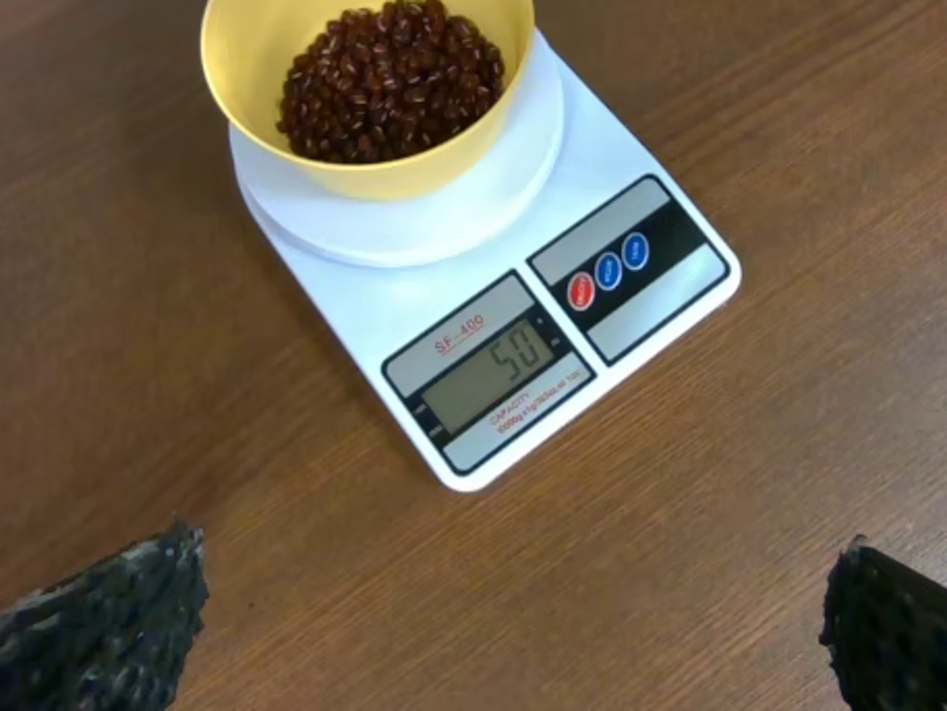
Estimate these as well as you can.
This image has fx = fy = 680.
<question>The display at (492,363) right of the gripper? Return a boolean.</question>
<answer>false</answer>
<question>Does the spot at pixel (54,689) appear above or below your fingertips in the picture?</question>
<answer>below</answer>
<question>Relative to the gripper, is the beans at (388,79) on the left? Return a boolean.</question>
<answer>true</answer>
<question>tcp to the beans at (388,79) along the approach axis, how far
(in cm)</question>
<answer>21.7</answer>
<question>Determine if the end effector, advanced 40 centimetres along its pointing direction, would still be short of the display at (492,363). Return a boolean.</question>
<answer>false</answer>
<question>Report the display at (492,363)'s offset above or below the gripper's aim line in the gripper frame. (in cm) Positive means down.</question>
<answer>5.6</answer>
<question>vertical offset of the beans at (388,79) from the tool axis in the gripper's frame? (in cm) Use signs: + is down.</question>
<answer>-4.7</answer>
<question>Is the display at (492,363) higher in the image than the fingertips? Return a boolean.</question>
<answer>true</answer>
